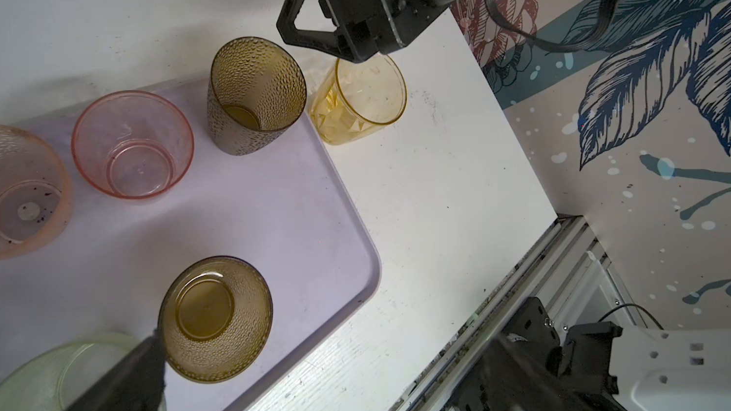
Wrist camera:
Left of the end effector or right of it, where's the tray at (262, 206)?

From what I can see, left.

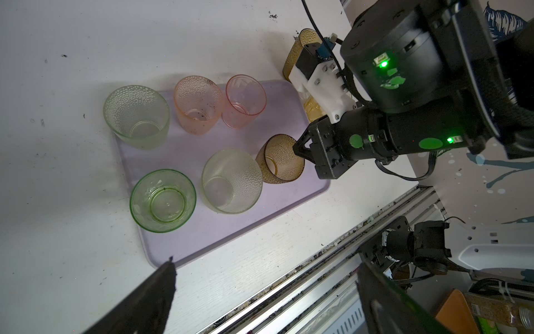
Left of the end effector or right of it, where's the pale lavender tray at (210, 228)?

From what I can see, left.

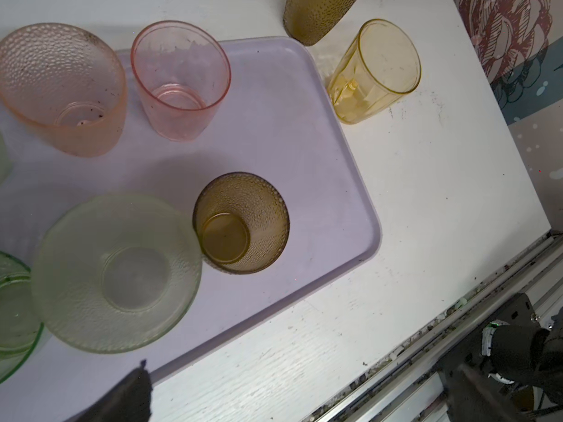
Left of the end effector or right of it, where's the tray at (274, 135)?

From what I can see, left.

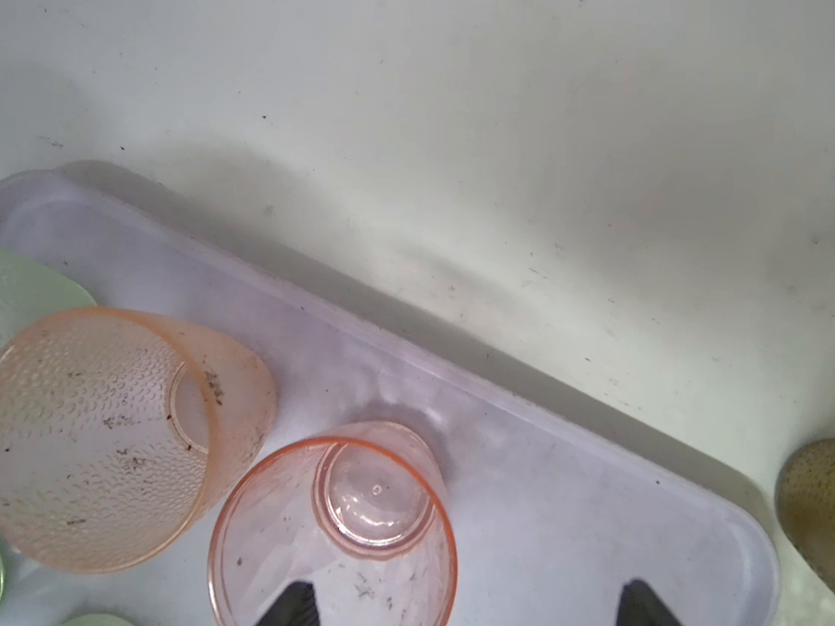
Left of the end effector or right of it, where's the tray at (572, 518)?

From what I can see, right.

